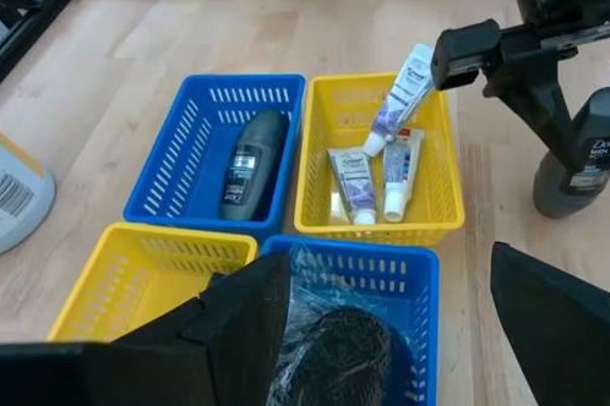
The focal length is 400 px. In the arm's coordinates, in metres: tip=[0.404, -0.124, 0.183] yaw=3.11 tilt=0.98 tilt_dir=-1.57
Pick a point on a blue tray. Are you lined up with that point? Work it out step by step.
Blue tray: pixel (167, 169)
Spot straight below the gripper: (379, 366)
Gap right in the image ≈ -0.168 m
Gap up in the image ≈ 0.155 m
Image right, in the arm's axes = (cos(yaw), sin(yaw)) = (cos(3.11), sin(3.11)) = (-1.000, 0.032)
Image up, in the arm's axes = (-sin(yaw), cos(yaw)) = (-0.032, -1.000)
Move = gap right × image right + gap up × image up = -0.168 × (-1.000, 0.032) + 0.155 × (-0.032, -1.000) = (0.163, -0.160) m
Goal = tip + move = (0.404, -0.124) + (0.163, -0.160) = (0.567, -0.284) m
Distance to move = √(0.163² + (-0.160)²) = 0.228 m
Lined up (within 0.02 m)? 0.228 ≥ 0.02, so no
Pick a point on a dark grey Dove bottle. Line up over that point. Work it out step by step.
Dark grey Dove bottle: pixel (587, 149)
Spot straight below the gripper: (379, 366)
Gap right in the image ≈ 0.136 m
Gap up in the image ≈ 0.119 m
Image right, in the arm's axes = (cos(yaw), sin(yaw)) = (cos(3.11), sin(3.11)) = (-1.000, 0.032)
Image up, in the arm's axes = (-sin(yaw), cos(yaw)) = (-0.032, -1.000)
Move = gap right × image right + gap up × image up = 0.136 × (-1.000, 0.032) + 0.119 × (-0.032, -1.000) = (-0.140, -0.115) m
Goal = tip + move = (0.404, -0.124) + (-0.140, -0.115) = (0.264, -0.239) m
Distance to move = √((-0.140)² + (-0.115)²) = 0.181 m
Already lined up (within 0.02 m)? 0.181 ≥ 0.02, so no
